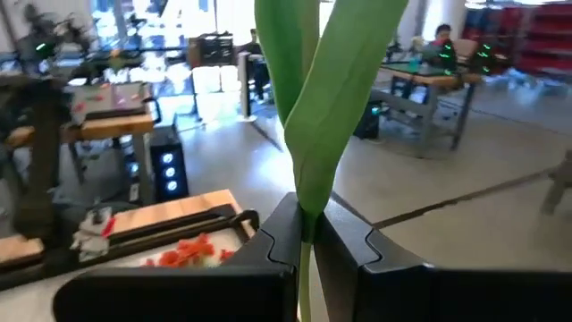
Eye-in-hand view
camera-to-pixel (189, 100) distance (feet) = 13.7
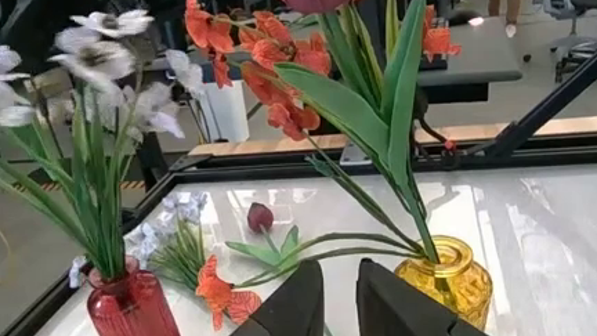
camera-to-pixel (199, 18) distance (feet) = 0.8
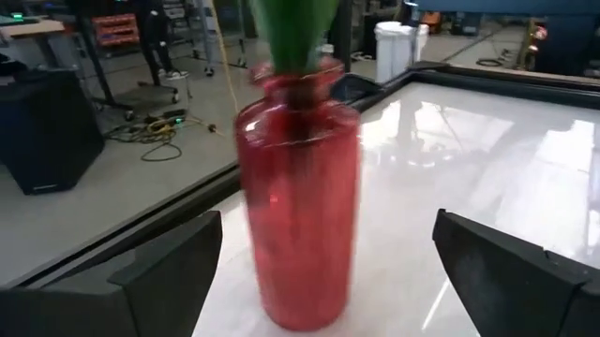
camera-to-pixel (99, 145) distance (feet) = 7.1
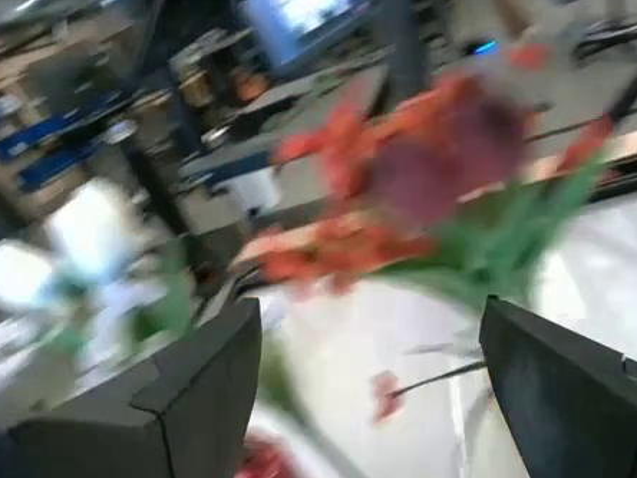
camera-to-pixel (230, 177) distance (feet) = 3.5
